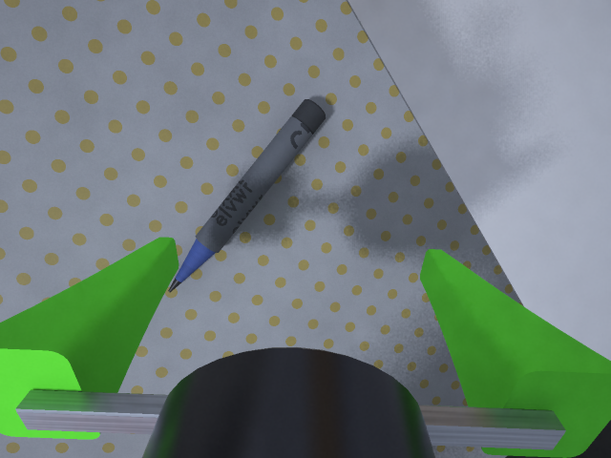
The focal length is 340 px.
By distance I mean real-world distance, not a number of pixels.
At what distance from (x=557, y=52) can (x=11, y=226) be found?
145.5 cm

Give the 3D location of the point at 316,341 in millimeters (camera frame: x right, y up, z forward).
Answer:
(7, -71, 217)

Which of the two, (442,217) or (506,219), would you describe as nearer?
(442,217)

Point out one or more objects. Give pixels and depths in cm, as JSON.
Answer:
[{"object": "marker", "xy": [252, 187], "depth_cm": 18.0}]

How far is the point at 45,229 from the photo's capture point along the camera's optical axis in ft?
0.59

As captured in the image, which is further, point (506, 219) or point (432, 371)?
point (506, 219)

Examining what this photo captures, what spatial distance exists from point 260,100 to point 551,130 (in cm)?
130.3

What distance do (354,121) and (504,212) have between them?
3.784ft

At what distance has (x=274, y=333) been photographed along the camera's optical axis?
21.1 cm

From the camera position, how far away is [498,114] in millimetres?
1098

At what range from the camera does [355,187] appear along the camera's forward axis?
20.7 cm

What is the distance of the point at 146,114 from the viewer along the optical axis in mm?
179

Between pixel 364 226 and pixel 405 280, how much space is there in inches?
1.83

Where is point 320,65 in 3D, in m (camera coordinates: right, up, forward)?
(0.008, 0.092, 0.192)

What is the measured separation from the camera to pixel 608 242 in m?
1.26

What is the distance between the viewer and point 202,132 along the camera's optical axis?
0.19 meters

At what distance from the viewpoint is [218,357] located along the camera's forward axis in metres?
0.21
